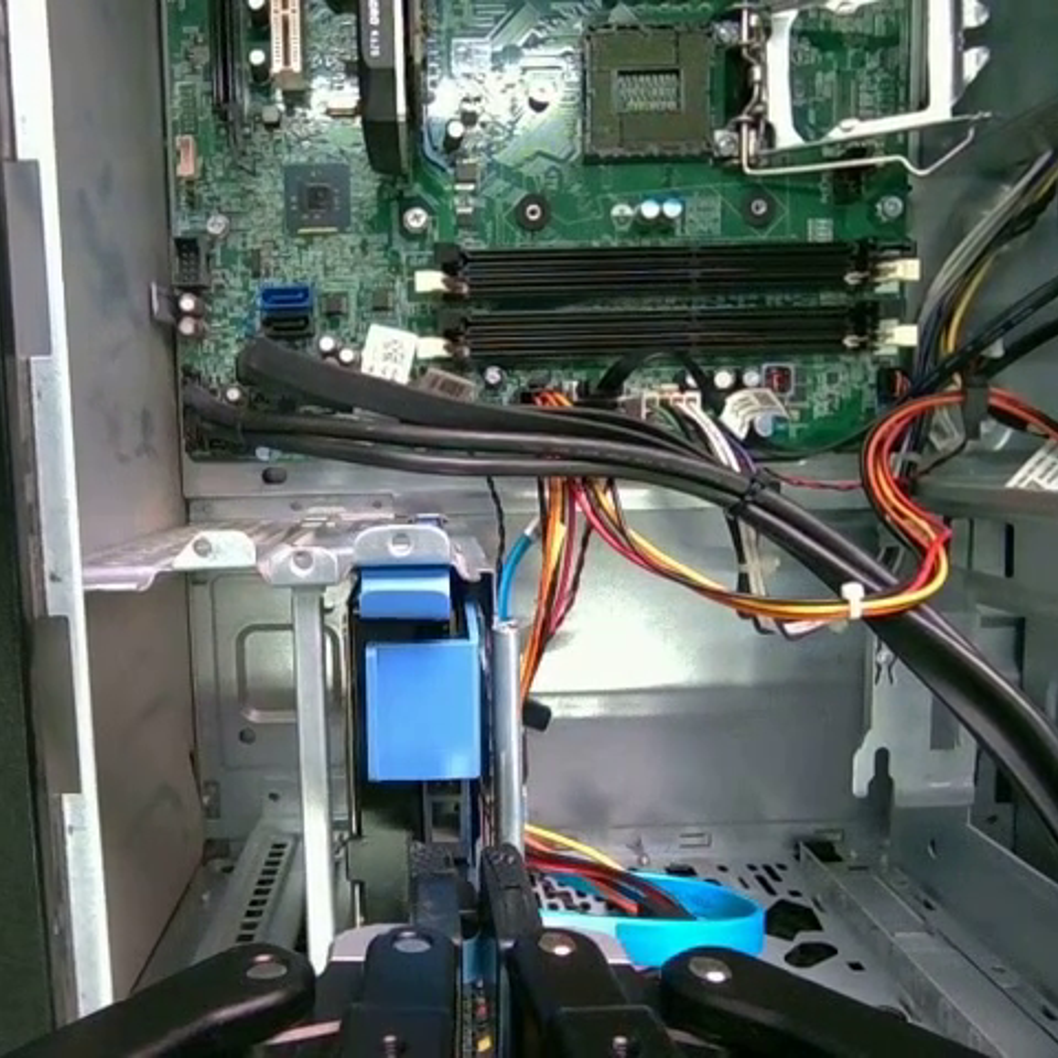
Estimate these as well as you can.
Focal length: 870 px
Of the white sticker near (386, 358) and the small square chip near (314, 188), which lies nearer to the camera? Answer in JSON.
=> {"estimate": "white sticker"}
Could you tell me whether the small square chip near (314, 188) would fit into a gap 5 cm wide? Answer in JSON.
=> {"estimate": true}
